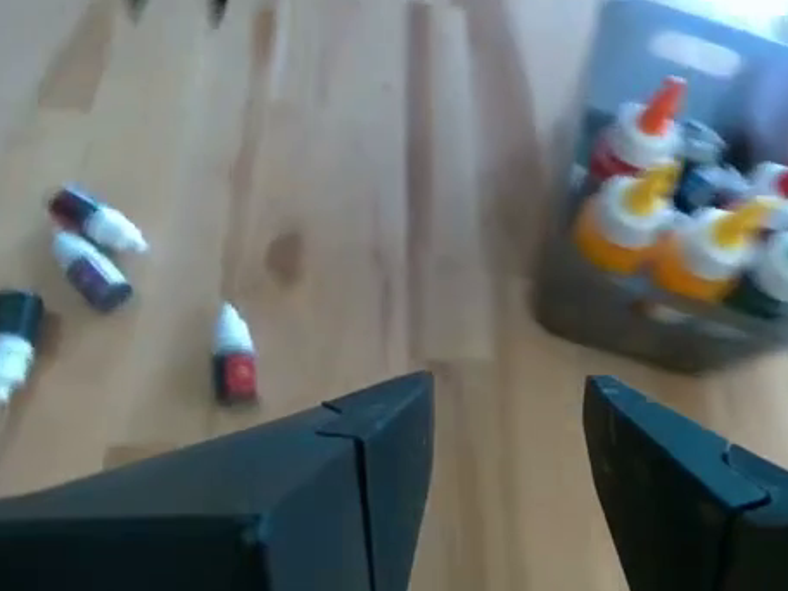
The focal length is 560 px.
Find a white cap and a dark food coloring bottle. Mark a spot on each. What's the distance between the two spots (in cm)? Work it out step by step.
White cap: pixel (647, 151), depth ≈ 24.6 cm
Dark food coloring bottle: pixel (12, 330), depth ≈ 24.3 cm
Difference in the image plane ≈ 28.8 cm
Depth difference = 24.6 - 24.3 = 0.3 cm
Straight-line distance = √(difference in the image plane² + depth difference²) = √(28.8² + 0.3²) = 28.8 cm
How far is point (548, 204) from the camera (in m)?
0.35
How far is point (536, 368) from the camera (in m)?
0.30
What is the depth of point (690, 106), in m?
0.38
